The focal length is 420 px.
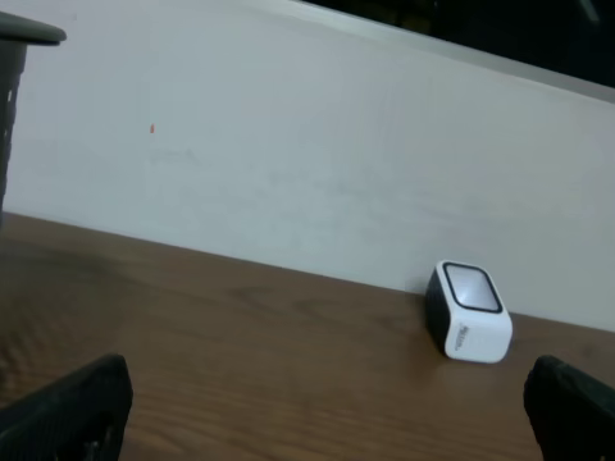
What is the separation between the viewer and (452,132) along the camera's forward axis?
0.577 meters

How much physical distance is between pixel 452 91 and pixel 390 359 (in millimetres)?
363

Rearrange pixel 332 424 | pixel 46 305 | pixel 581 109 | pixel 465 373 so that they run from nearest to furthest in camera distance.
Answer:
pixel 332 424 < pixel 46 305 < pixel 465 373 < pixel 581 109

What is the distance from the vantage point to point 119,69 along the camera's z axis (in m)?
0.557

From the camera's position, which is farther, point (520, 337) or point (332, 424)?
point (520, 337)

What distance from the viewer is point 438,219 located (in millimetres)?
625

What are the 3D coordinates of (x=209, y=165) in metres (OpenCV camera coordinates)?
(-0.139, -0.092, 0.599)

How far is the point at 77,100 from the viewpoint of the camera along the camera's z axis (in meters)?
0.573

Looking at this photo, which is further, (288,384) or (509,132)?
(509,132)

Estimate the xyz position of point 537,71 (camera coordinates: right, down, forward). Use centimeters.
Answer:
(32.7, -22.7, 57.4)

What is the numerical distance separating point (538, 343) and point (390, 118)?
400mm

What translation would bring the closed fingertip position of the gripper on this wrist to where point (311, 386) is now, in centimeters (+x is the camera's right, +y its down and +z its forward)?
(0.2, 12.5, 32.8)

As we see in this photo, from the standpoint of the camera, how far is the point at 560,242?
0.642 m

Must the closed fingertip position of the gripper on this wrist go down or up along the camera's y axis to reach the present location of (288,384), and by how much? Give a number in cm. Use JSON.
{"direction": "down", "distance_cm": 12.2}

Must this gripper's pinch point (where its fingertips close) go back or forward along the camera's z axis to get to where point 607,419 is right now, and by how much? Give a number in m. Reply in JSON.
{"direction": "back", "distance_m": 0.030}

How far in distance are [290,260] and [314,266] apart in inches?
1.56

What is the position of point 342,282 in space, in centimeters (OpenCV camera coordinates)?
(5.6, 8.1, 65.2)

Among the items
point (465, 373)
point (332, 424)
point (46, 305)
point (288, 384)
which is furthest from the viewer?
point (465, 373)

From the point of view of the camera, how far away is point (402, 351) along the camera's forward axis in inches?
20.20

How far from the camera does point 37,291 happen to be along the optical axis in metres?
0.470

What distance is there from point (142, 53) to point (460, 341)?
55.2 centimetres

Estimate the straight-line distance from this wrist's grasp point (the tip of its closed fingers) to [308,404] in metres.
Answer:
0.333

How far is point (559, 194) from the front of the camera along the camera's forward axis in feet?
2.008

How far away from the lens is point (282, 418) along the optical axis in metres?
0.377

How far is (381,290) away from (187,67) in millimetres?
427

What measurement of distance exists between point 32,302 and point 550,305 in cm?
74.5

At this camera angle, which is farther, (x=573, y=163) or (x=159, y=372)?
(x=573, y=163)
